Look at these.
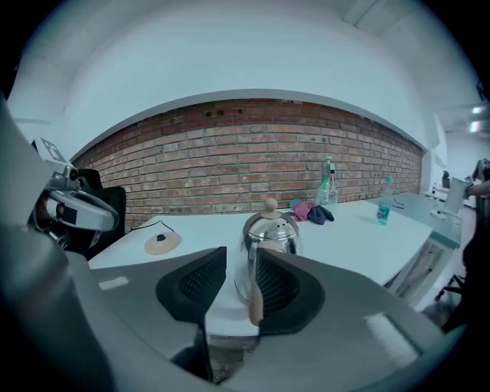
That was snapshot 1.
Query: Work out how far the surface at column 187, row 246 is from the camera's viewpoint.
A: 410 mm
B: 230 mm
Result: A: 410 mm
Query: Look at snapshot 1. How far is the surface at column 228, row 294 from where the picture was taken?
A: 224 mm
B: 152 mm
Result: A: 224 mm
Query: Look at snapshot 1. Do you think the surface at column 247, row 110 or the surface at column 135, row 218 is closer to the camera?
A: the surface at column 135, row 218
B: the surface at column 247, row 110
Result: B: the surface at column 247, row 110
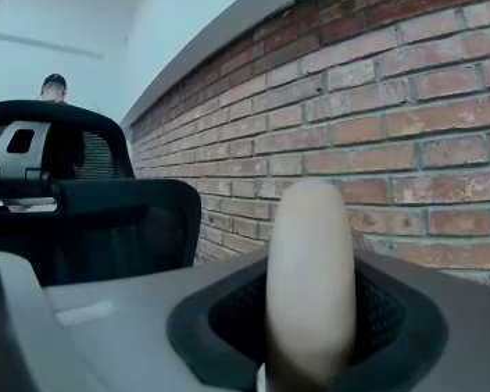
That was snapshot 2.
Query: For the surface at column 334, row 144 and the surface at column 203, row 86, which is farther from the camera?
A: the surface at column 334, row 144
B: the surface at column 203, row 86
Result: B: the surface at column 203, row 86
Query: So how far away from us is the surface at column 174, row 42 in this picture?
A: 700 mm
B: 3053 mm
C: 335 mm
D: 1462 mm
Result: A: 700 mm
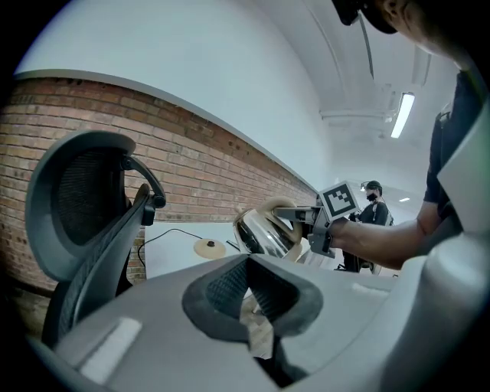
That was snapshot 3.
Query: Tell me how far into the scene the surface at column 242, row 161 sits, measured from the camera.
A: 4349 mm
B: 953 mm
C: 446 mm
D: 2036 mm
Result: B: 953 mm
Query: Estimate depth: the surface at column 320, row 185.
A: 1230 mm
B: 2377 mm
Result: B: 2377 mm
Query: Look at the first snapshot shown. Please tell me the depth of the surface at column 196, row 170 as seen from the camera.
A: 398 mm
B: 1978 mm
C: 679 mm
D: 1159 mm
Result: C: 679 mm
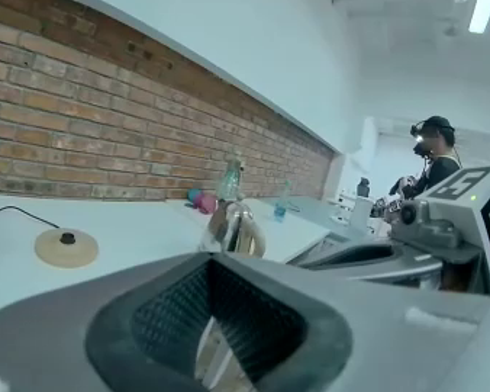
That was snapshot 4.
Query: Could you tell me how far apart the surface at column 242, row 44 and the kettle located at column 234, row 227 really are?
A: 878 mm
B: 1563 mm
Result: A: 878 mm
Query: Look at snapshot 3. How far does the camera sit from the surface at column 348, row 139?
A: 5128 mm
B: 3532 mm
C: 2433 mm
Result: C: 2433 mm
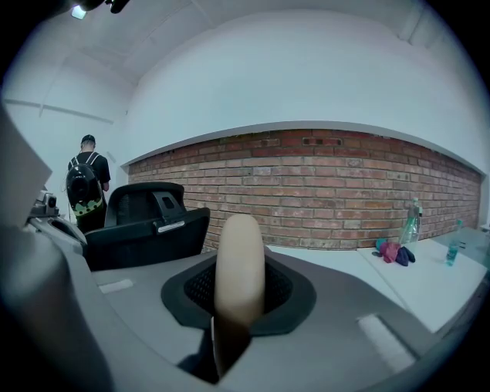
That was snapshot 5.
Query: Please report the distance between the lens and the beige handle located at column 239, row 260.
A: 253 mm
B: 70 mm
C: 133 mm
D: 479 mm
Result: B: 70 mm
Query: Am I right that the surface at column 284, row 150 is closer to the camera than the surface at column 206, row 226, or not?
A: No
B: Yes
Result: A: No
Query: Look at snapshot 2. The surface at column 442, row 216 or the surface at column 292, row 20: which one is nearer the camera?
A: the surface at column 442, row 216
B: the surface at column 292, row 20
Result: A: the surface at column 442, row 216
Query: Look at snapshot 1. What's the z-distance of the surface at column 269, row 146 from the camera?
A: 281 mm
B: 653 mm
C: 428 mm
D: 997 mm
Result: B: 653 mm
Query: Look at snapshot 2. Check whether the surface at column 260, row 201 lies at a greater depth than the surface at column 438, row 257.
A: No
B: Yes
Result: B: Yes
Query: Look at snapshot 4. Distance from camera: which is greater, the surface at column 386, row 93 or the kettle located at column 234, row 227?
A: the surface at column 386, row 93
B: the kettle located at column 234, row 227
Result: A: the surface at column 386, row 93
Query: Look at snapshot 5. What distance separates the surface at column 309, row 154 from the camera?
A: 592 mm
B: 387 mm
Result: A: 592 mm
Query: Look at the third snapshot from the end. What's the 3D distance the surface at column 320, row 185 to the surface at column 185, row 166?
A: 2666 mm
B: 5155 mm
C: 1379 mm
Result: A: 2666 mm
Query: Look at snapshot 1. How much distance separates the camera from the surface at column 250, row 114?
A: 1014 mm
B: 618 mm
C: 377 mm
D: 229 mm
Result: B: 618 mm
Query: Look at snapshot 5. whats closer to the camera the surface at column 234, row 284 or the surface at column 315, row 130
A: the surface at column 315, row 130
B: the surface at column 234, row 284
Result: B: the surface at column 234, row 284
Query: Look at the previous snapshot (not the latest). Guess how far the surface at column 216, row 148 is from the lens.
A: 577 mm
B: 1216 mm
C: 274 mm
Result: B: 1216 mm
